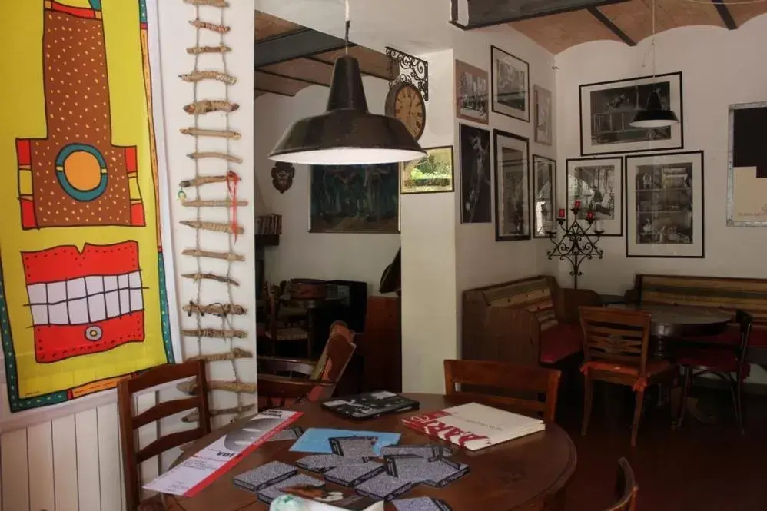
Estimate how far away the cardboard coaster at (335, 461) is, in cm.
174.6
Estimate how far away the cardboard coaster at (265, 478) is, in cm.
165.4
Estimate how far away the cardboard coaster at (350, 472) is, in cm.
166.6
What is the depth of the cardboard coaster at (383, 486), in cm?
158.0
